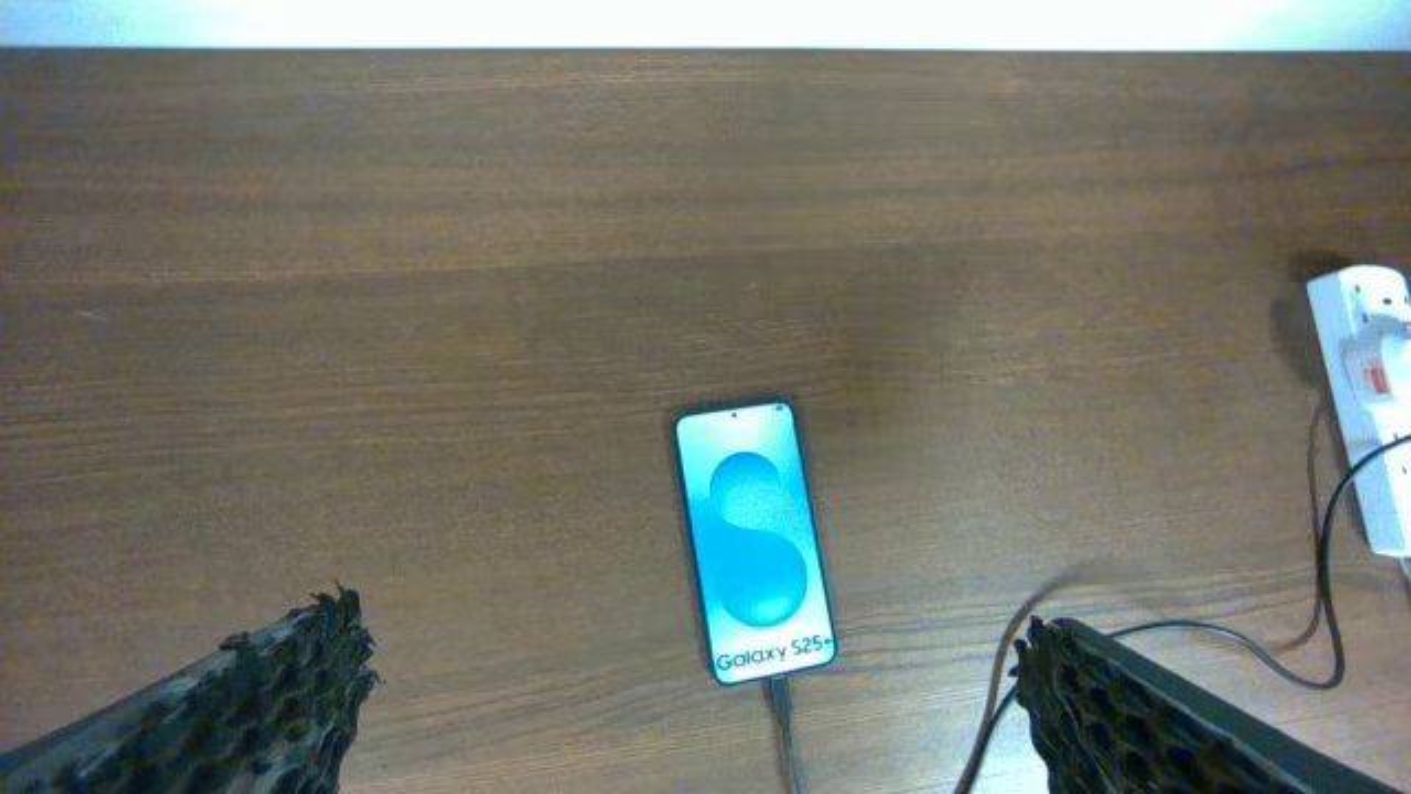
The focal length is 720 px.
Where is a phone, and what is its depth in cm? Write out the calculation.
Position in the image: (757, 550)
Edge pixels: (733, 408), (776, 674)
Size in pixels = √((776 - 733)² + (674 - 408)²) = 269 px
True size ≈ 15.7 cm
Distance from the camera = focal length × true size / size in pixels = 720 × 15.7 / 269 = 42.0 cm
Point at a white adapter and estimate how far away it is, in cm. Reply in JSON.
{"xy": [1359, 298], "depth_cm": 51.3}
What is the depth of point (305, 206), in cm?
42.5
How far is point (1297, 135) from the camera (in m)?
0.564
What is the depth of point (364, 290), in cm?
42.2
